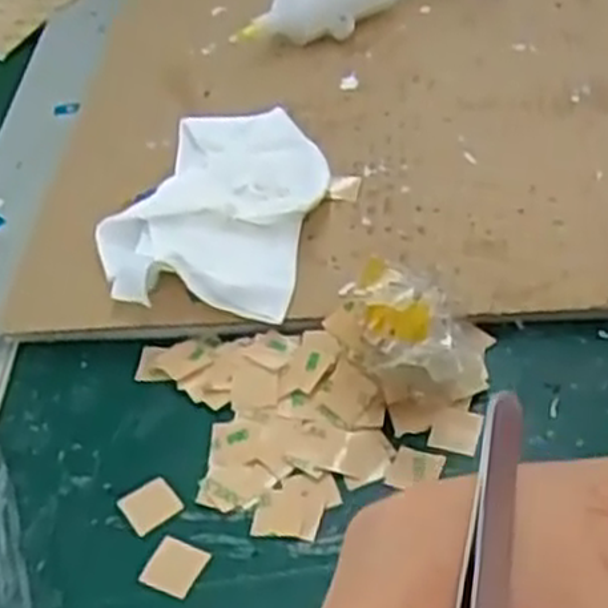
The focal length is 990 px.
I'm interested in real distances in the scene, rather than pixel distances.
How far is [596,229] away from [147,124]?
20.3cm

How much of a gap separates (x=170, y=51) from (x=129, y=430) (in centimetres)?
22.8

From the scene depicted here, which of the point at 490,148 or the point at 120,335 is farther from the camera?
the point at 490,148

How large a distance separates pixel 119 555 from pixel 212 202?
13.7 centimetres

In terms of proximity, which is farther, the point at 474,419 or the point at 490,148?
the point at 490,148

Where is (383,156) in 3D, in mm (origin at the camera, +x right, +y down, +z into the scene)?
(33, -60, 403)

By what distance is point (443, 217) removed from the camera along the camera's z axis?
37.0 centimetres

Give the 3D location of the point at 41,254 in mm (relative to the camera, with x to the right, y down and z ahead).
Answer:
(-101, -19, 395)

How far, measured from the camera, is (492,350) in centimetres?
33.2

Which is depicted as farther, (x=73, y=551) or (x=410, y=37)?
(x=410, y=37)

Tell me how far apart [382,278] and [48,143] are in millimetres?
211

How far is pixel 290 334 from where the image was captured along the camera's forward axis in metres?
0.345

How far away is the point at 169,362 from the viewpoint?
343 mm

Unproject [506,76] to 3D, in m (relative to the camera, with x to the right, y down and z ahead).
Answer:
(0.090, -0.101, 0.431)

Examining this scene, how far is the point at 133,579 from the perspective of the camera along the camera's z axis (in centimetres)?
29.0

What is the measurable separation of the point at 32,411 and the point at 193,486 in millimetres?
68

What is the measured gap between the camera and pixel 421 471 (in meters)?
0.303

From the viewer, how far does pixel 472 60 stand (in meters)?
0.436

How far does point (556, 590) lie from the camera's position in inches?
6.76

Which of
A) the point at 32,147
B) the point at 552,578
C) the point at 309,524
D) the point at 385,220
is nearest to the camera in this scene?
the point at 552,578

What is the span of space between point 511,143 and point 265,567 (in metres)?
0.202

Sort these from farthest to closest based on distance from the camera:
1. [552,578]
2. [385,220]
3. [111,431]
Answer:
1. [385,220]
2. [111,431]
3. [552,578]

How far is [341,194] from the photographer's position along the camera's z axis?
15.37 inches
